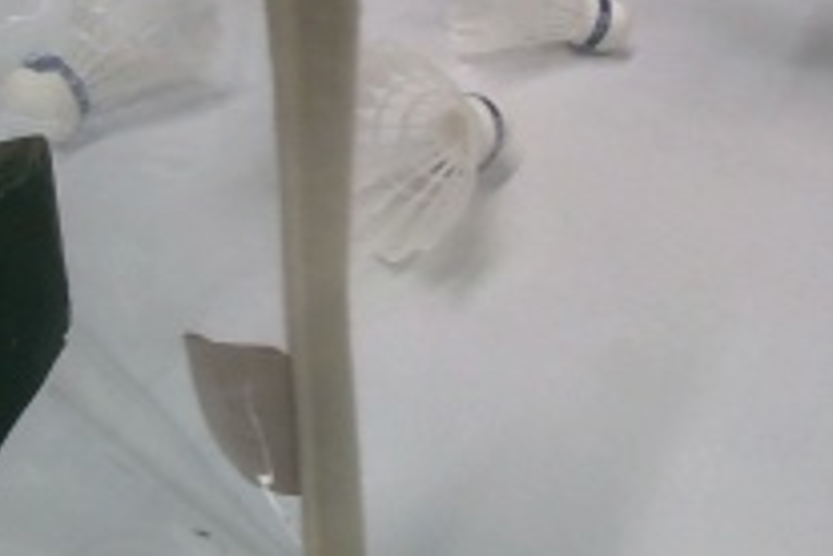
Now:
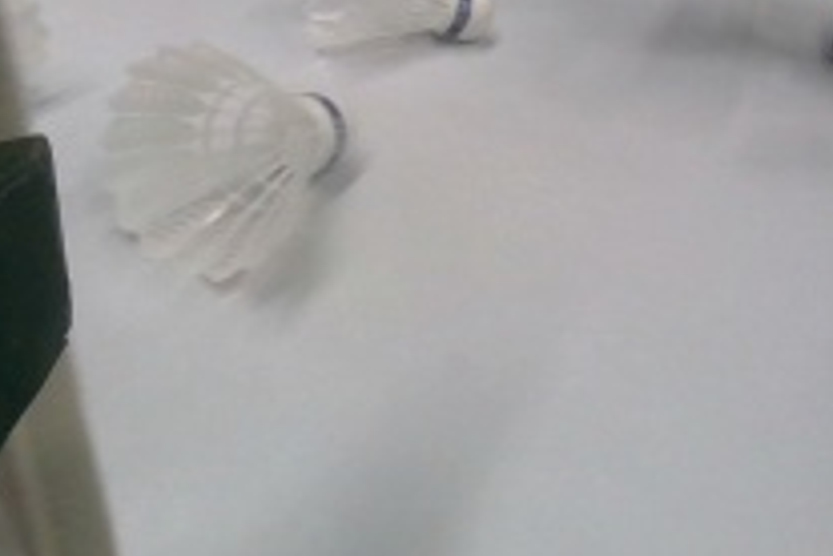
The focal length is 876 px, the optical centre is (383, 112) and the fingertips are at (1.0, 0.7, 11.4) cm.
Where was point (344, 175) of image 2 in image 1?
[499, 172]
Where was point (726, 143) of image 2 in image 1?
out of view
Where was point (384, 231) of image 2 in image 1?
[542, 225]
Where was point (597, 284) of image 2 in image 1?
[755, 284]
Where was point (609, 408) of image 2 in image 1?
[776, 399]
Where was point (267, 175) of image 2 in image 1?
[430, 168]
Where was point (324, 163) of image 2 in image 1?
[485, 159]
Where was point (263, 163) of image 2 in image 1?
[425, 157]
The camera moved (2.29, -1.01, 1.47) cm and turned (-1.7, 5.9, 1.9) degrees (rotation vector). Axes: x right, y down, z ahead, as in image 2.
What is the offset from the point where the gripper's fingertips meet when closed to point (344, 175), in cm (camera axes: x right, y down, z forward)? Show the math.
Match in image 1: (499, 172)
Lens distortion: small
Without the rotation = (499, 172) rotated by (1.7, -5.9, -1.9) degrees = (410, 143)
Parallax in x = 410 - 344 = 66 px
Pixels from centre = 410 - 383 = 27 px
Depth = (focal length · move right - pixels from centre · move ahead) / parallax = (876 · 2.29 - 27 · 1.47) / 66 = (2006.04 - 39.69) / 66 = 1966.35 / 66 = 29.8 cm
Right of the camera = (x - centre x) · depth / focal length = (344 - 383) · 29.8 / 876 = -1.3 cm
Down from the camera = (y - centre y) · depth / focal length = (175 - 112) · 29.8 / 876 = 2.1 cm
Offset = (right, down, depth) - fingertips = (-1.3, 2.1, 29.8) - (1.0, 0.7, 11.4) = (-2.3, 1.4, 18.4) cm
Between the fingers? no
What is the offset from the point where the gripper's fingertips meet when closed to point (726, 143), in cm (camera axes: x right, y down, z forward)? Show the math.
Match in image 1: out of view, so can't triangulate
Depth ≈ 34.6 cm
Right of the camera = (x - centre x) · depth / focal length = (726 - 383) · 34.6 / 876 = 13.5 cm
Down from the camera = (y - centre y) · depth / focal length = (143 - 112) · 34.6 / 876 = 1.2 cm
Offset = (right, down, depth) - fingertips = (13.5, 1.2, 34.6) - (1.0, 0.7, 11.4) = (12.5, 0.5, 23.2) cm
Between the fingers? no
